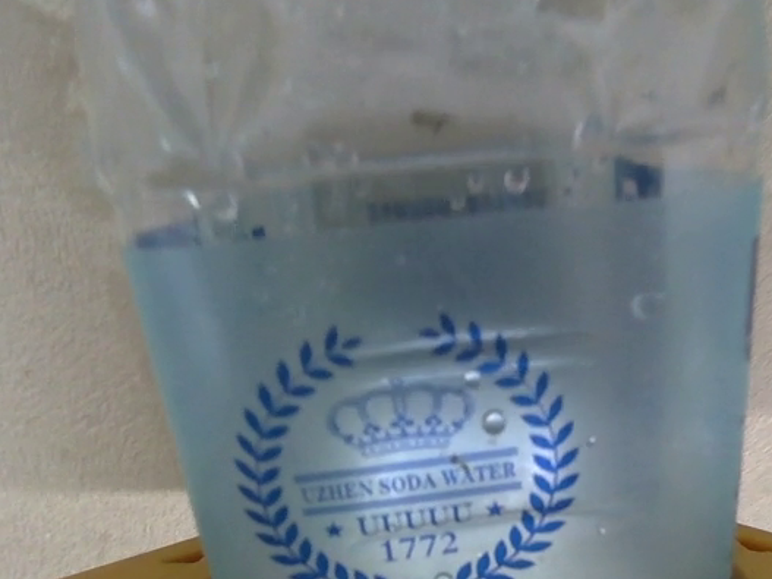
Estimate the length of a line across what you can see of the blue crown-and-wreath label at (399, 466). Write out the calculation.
Actual size ≈ 3.5 cm
Edge pixels: (237, 486), (575, 445)
Size in the image = sqrt((575 - 237)^2 + (486 - 445)^2) = 340 px
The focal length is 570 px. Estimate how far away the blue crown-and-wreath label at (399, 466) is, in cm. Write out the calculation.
Distance from the camera = focal length * actual size / size in the image = 570 * 3.5 / 340 = 5.9 cm
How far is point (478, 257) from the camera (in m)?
0.056
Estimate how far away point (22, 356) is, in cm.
9.5
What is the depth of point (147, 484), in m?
0.105
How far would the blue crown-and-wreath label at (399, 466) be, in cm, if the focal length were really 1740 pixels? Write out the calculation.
Distance from the camera = focal length * actual size / size in the image = 1740 * 3.5 / 340 = 17.9 cm
